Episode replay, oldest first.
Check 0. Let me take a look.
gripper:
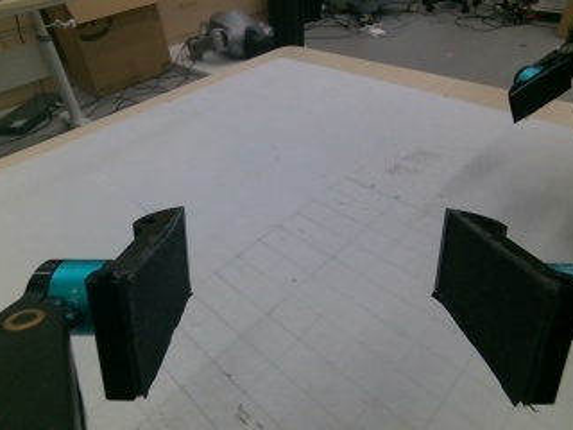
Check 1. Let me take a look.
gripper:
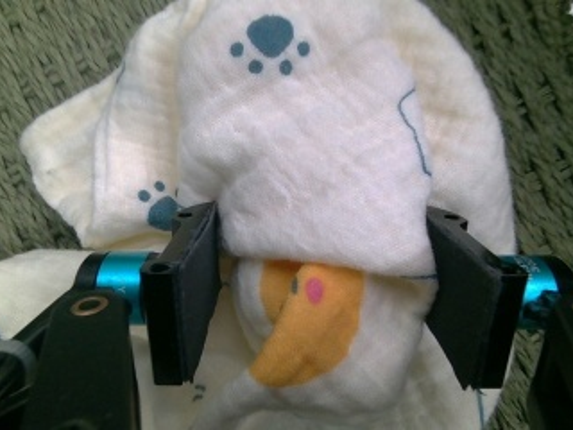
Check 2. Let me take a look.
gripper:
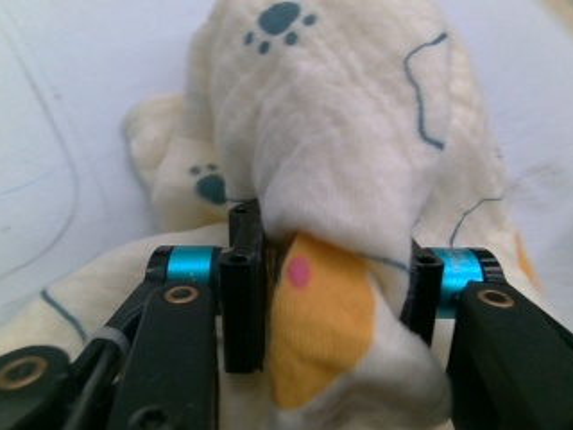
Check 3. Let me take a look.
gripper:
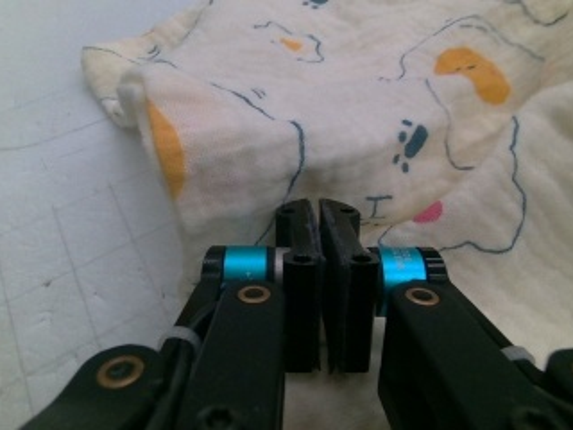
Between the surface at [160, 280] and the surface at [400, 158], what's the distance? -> 3.2 inches
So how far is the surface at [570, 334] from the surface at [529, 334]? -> 0.4 inches
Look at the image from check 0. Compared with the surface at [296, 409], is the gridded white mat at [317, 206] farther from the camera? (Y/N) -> Y
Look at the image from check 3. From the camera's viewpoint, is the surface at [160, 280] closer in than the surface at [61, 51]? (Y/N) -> Y
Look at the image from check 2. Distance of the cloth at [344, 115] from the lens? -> 3.0 inches
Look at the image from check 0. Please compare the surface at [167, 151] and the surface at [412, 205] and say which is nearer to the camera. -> The surface at [412, 205]
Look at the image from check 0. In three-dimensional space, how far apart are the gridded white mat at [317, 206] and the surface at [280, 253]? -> 2.2 inches
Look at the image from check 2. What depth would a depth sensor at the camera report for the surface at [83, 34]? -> 5.8 inches
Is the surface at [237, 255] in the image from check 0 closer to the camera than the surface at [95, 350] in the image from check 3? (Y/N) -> N
